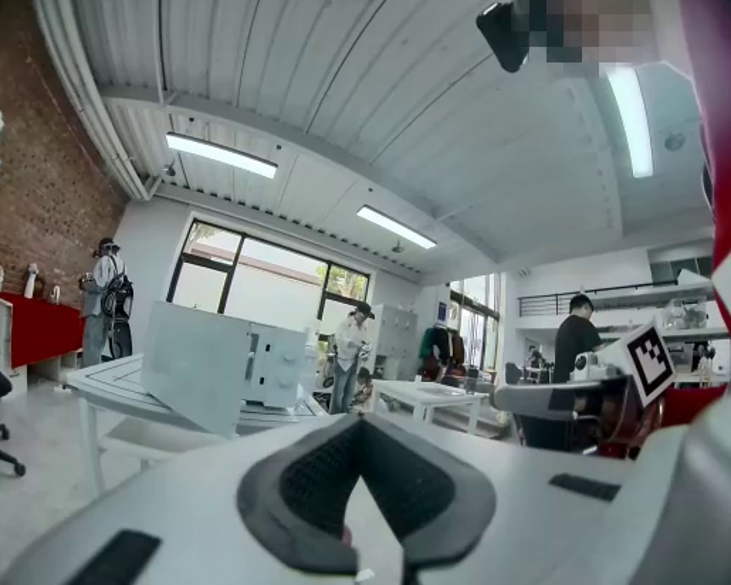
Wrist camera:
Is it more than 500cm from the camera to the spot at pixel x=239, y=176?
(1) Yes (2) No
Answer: 2
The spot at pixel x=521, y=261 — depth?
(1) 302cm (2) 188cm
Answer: 1
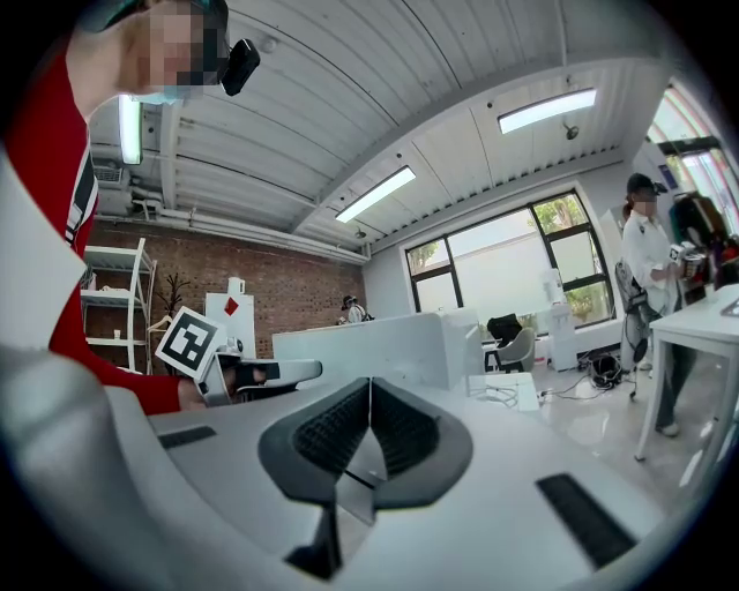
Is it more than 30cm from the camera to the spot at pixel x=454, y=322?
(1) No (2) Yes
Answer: 1
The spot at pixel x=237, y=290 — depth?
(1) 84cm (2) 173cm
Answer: 2
